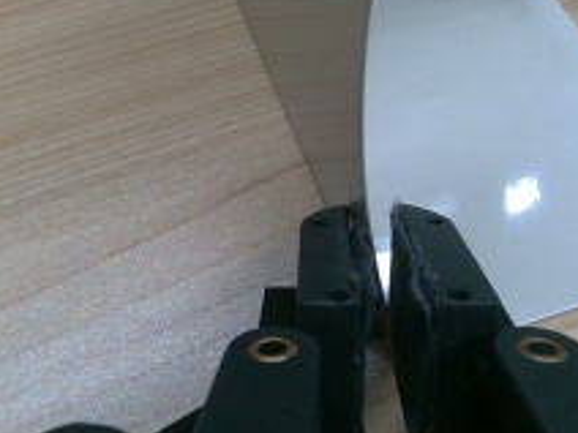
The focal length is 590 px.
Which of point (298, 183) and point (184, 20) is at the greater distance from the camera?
Point (184, 20).

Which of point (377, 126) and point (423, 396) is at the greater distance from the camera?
Point (377, 126).

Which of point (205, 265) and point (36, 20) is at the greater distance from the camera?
Point (36, 20).

